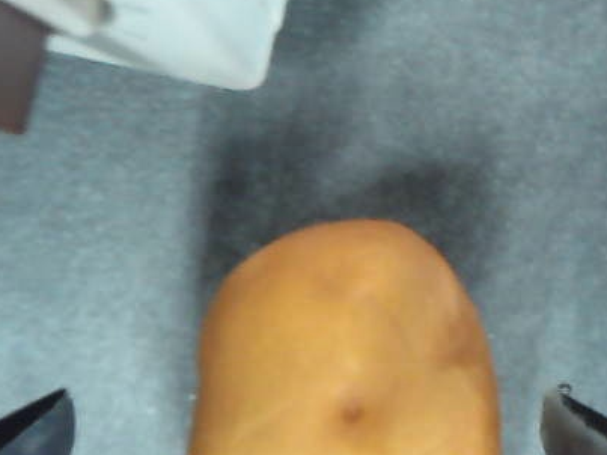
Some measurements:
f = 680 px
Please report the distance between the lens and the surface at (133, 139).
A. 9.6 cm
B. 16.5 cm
B

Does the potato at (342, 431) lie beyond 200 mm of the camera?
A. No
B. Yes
A

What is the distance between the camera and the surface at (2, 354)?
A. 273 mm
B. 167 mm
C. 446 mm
B

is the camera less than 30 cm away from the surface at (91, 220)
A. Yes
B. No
A

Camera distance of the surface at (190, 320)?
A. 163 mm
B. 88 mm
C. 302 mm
A

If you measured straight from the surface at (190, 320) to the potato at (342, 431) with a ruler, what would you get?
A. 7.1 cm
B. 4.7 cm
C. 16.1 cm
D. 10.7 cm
A

